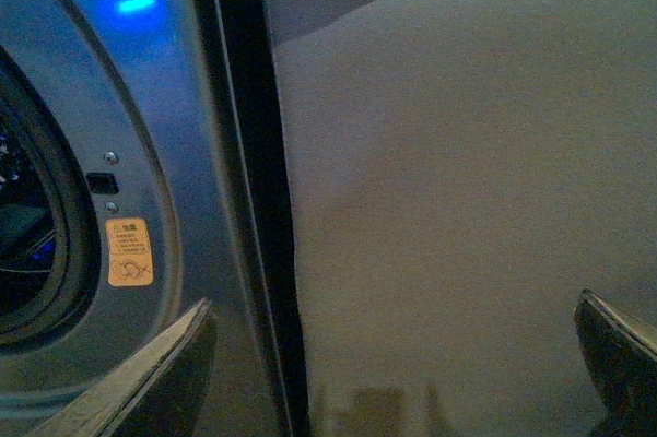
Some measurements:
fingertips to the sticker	28.1cm
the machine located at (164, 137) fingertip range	21.3cm
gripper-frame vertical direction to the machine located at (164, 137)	down
